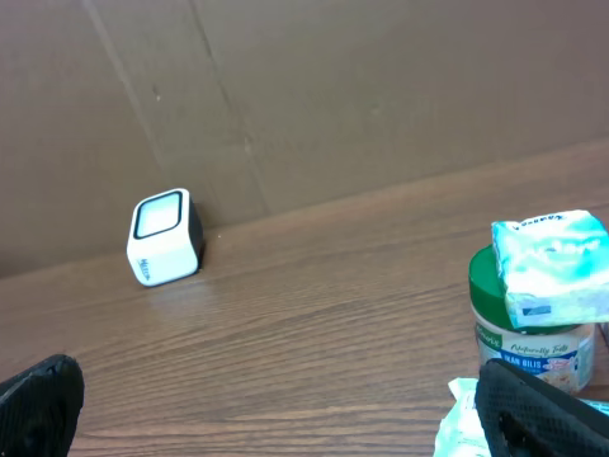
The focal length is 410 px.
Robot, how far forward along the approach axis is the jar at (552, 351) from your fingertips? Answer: 3.9 inches ahead.
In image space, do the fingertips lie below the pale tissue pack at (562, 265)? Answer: Yes.
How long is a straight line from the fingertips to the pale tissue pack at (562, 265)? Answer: 6.8 inches, roughly.
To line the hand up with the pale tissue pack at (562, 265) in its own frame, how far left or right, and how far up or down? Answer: Go 5.4 inches to the right and 1.1 inches down.
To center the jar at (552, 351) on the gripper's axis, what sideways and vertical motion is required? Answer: In the tool frame, pointing the fingers straight at the jar at (552, 351) calls for a shift of 5.6 inches to the right and 3.1 inches down.
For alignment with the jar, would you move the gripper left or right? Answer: Right, that's it.
